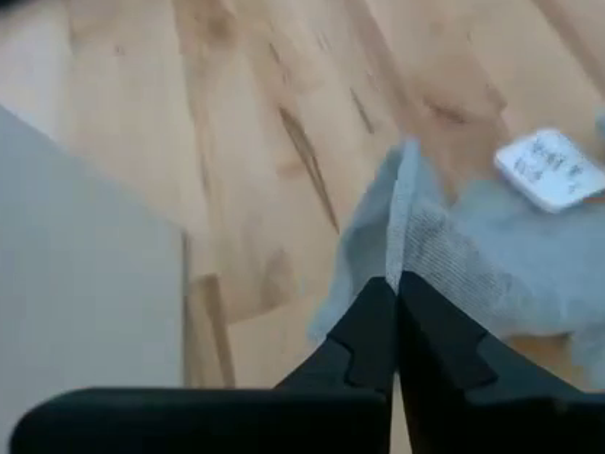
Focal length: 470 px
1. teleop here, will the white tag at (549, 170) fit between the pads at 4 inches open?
yes
